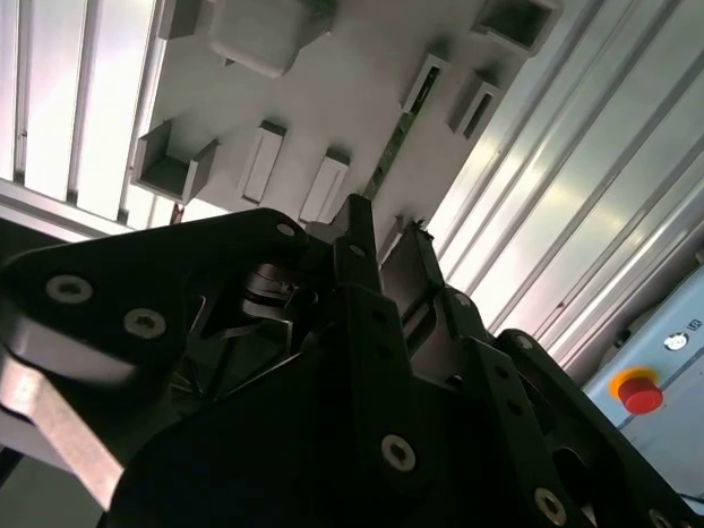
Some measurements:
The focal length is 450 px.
Question: depth check: the spot at [56, 35] vs the red stop button @ [636, 391], which is farther
Answer: red stop button @ [636, 391]

Question: Compute the depth difference, the spot at [651, 8] minus the spot at [235, 237]. (in inches) No need to be exact. Digits only.
Answer: 6

Question: depth of the plate @ [331, 92]
(in inches) No need to be exact. Digits only.
Answer: 11

Question: What's the distance from my viewpoint to the spot at [138, 94]? (in inches) No need to be exact. Digits only.
Answer: 12

Question: How far is the spot at [323, 127] from where the picture was taken? (in inches) No need to be exact. Digits only.
Answer: 12

Question: Could you figure out which of the spot at [423, 142] and the spot at [378, 357] is farther away?
Answer: spot at [423, 142]

Question: Checking: how far is the spot at [323, 127] from the red stop button @ [636, 391]? (in inches) No need to be exact. Digits only.
Answer: 12

